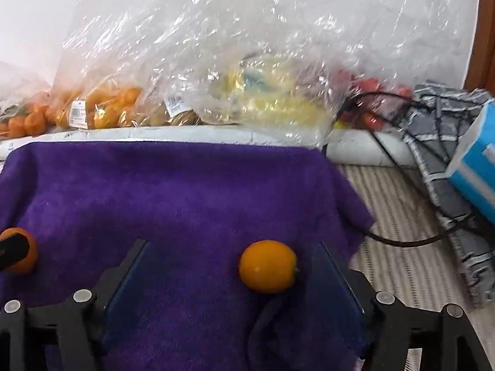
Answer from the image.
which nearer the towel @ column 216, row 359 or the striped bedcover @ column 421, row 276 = the towel
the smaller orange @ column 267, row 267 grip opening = 3.4 centimeters
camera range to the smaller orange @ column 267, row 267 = 14.1 centimeters
